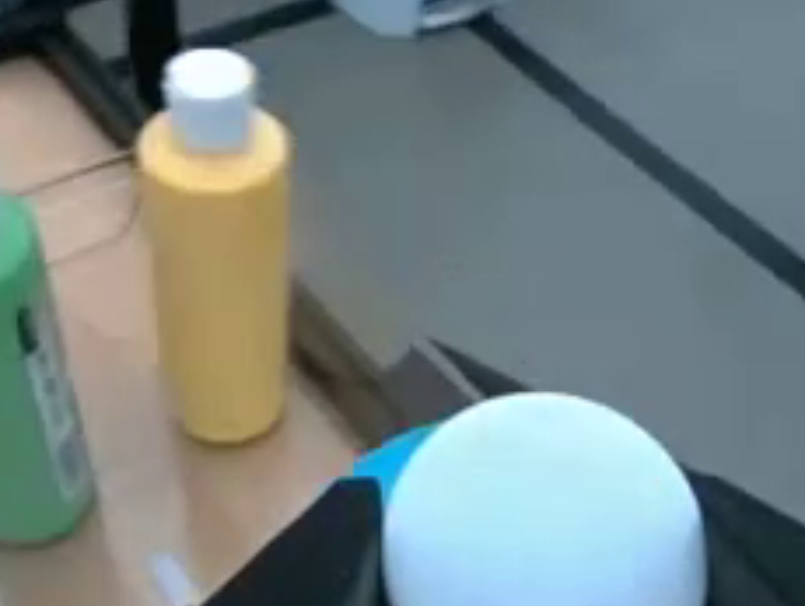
Where, right or left, would the yellow bottle at pixel <211, 145> be in a top-bottom flipped copy of the picture? -> left
Stitching this image onto the left end of a panorama, would the yellow bottle at pixel <211, 145> sit nearer the stitch line than the far edge? -> no
